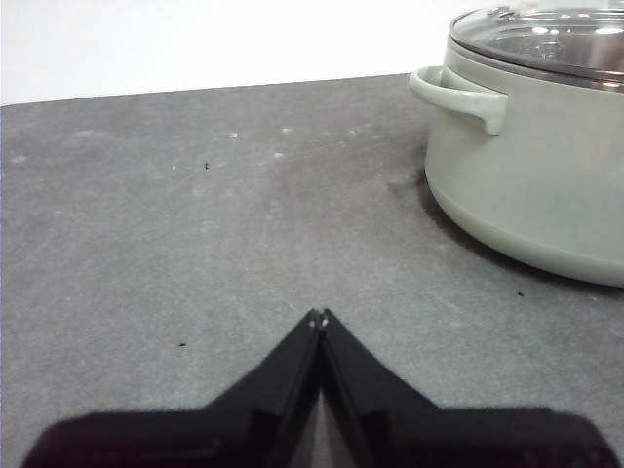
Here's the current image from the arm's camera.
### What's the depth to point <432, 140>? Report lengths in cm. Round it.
~34cm

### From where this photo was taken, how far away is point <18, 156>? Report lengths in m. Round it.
~0.50m

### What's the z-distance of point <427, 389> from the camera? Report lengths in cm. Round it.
~24cm

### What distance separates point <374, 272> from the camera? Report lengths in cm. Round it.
~32cm

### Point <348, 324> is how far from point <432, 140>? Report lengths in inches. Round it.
~6in

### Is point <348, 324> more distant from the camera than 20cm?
yes

